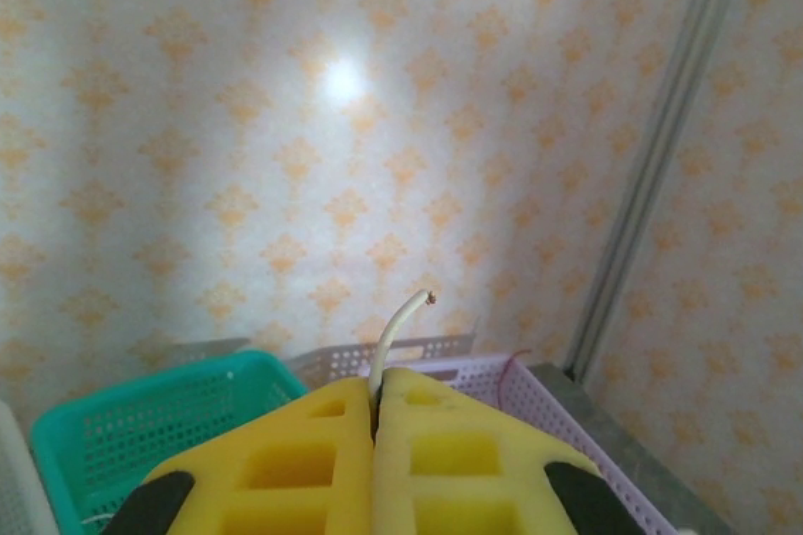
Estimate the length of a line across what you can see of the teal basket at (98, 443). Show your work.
True span ≈ 24.9 cm
Edges: (47, 489), (251, 352)
Apparent span = √((251 − 47)² + (489 − 352)²) = 246 px
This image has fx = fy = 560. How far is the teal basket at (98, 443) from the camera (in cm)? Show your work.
Depth = focal length × true span / apparent span = 560 × 24.9 / 246 = 56.7 cm
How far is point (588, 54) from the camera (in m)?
0.759
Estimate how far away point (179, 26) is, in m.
0.546
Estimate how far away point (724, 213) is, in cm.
77.8
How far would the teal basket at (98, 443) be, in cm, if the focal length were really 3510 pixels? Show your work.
Depth = focal length × true span / apparent span = 3510 × 24.9 / 246 = 355.3 cm
